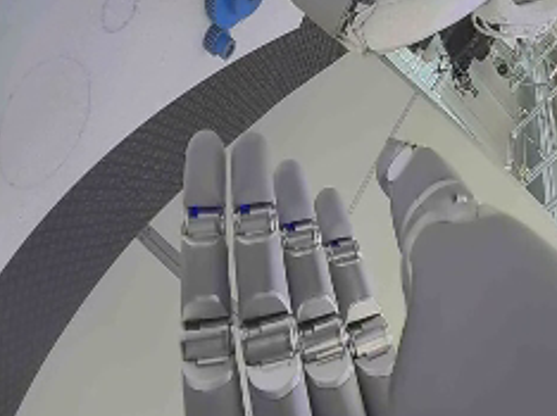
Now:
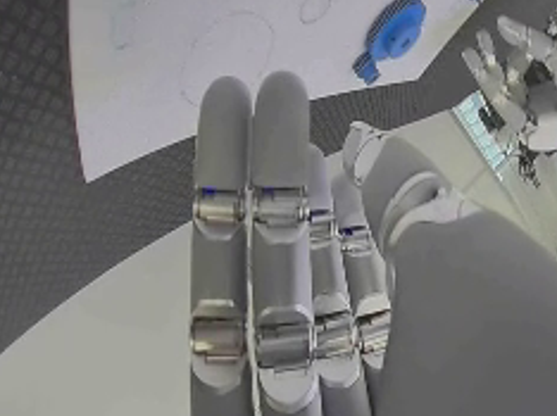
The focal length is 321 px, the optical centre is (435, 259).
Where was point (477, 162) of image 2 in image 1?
[408, 90]
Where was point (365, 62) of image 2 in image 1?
[215, 36]
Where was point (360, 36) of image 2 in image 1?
[198, 11]
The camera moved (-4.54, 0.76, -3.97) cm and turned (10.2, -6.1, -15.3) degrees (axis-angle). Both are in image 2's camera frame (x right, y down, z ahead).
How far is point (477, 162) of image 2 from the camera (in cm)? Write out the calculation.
In image 1: (408, 90)
Lens distortion: too large to triangulate
Depth: about 152.4 cm
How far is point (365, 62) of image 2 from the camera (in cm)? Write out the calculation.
In image 1: (215, 36)
Lens distortion: too large to triangulate
Depth: about 26.6 cm
